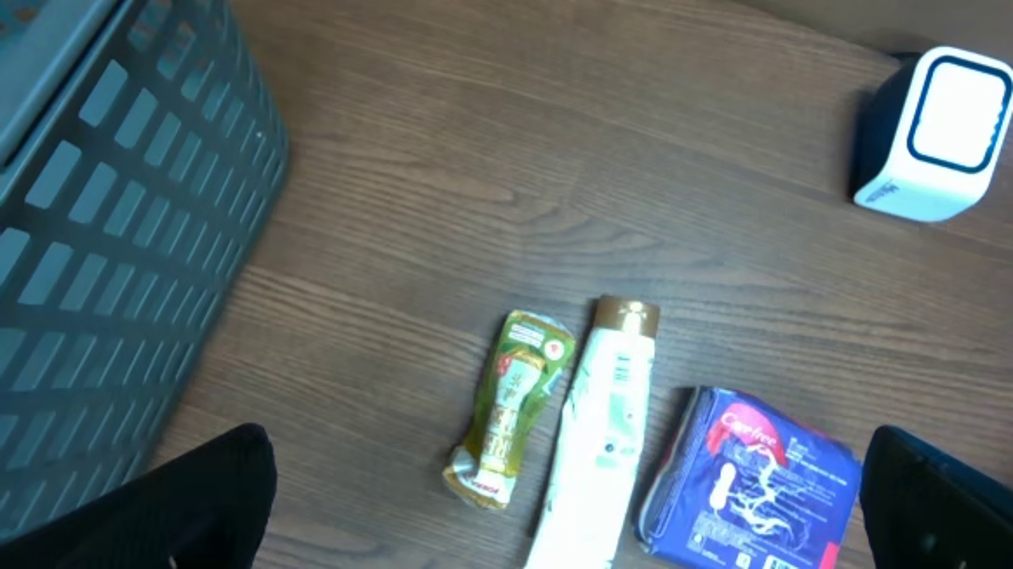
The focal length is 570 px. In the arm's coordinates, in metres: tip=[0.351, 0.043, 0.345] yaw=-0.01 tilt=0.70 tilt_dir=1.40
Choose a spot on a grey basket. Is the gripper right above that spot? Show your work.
Grey basket: pixel (145, 162)
Going straight down, the gripper lands at: (496, 409)
Error right in the image: about -0.170 m
Error up in the image: about 0.112 m
Image right, in the arm's axes = (cos(yaw), sin(yaw)) = (cos(-0.01), sin(-0.01)) = (1.000, -0.010)
Image up, in the arm's axes = (-sin(yaw), cos(yaw)) = (0.010, 1.000)
Move = error right * image right + error up * image up = -0.170 * (1.000, -0.010) + 0.112 * (0.010, 1.000) = (-0.169, 0.114) m
New position = tip + move = (0.351, 0.043) + (-0.169, 0.114) = (0.182, 0.157) m
Length of the move = sqrt((-0.169)^2 + 0.114^2) = 0.204 m
Lined up (within 0.02 m)? 0.204 >= 0.02, so no
